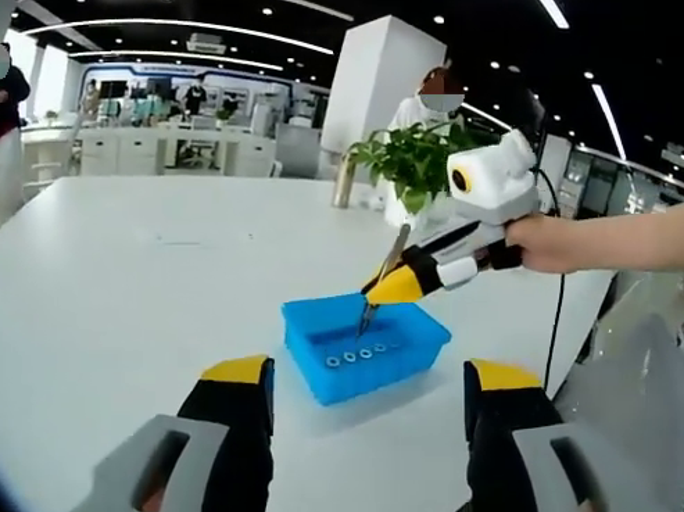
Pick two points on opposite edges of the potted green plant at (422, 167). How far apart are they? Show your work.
True span ≈ 21.6 cm
Edges: (401, 129), (440, 197)
Span in pixels = √((440 − 401)² + (197 − 129)²) = 78 px
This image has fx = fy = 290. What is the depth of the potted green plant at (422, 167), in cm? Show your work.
Depth = focal length × true span / span in pixels = 290 × 21.6 / 78 = 80.3 cm
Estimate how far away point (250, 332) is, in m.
0.322
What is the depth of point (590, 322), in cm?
48.6
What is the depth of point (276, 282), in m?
0.447
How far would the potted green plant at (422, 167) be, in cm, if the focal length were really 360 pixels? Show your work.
Depth = focal length × true span / span in pixels = 360 × 21.6 / 78 = 99.7 cm
